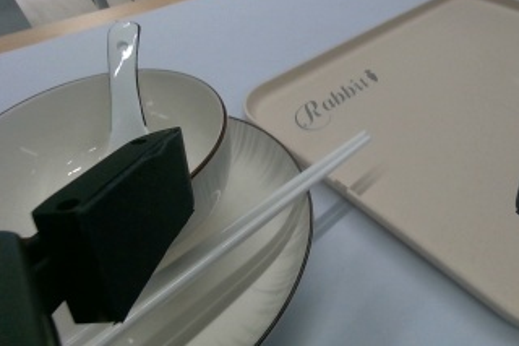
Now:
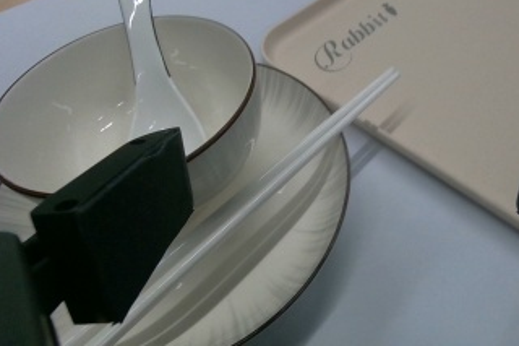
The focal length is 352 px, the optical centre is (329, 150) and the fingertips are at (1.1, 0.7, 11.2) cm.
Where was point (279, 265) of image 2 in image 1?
[231, 326]
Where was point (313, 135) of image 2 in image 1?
[285, 188]
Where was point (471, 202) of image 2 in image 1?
[437, 270]
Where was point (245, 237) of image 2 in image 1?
[200, 293]
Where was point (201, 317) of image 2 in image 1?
out of view
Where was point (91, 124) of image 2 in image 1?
[59, 168]
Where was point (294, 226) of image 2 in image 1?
[253, 284]
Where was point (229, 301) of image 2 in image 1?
out of view
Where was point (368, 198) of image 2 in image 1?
[332, 260]
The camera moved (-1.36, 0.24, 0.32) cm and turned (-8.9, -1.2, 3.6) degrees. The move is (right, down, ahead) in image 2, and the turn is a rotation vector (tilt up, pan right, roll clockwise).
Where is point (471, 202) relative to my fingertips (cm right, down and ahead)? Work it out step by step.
In image 1: (437, 270)
Lens distortion: small
With the camera's turn undone = (437, 270) rotated by (8.9, 1.2, -3.6) degrees = (446, 205)
Shift in x = 446 - 471 = -25 px
Pixels from centre = 446 - 329 = 117 px
Depth = (focal length * move right - pixels from centre * move ahead) / shift = (352 * (-1.36) - 117 * 0.32) / (-25) = (-478.72 - 37.44) / (-25) = -516.16 / (-25) = 20.6 cm
Right of the camera = (x - centre x) * depth / focal length = (471 - 329) * 20.6 / 352 = 8.3 cm
Down from the camera = (y - centre y) * depth / focal length = (202 - 150) * 20.6 / 352 = 3.0 cm
From the fingertips = (right, down, depth) - fingertips = (8.3, 3.0, 20.6) - (1.1, 0.7, 11.2) = (7.2, 2.3, 9.4) cm
Would closing now pinch that exact spot? no
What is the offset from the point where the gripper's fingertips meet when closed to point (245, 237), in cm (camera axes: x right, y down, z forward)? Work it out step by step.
In image 1: (200, 293)
Lens distortion: small
With the camera's turn undone = (200, 293) rotated by (8.9, 1.2, -3.6) degrees = (221, 239)
Shift in x = 221 - 245 = -24 px
Pixels from centre = 221 - 329 = -108 px
Depth = (focal length * move right - pixels from centre * move ahead) / shift = (352 * (-1.36) - (-108) * 0.32) / (-24) = (-478.72 - (-34.56)) / (-24) = -444.16 / (-24) = 18.5 cm
Right of the camera = (x - centre x) * depth / focal length = (245 - 329) * 18.5 / 352 = -4.4 cm
Down from the camera = (y - centre y) * depth / focal length = (237 - 150) * 18.5 / 352 = 4.6 cm
From the fingertips = (right, down, depth) - fingertips = (-4.4, 4.6, 18.5) - (1.1, 0.7, 11.2) = (-5.5, 3.9, 7.3) cm
Would closing now pinch that exact spot? no
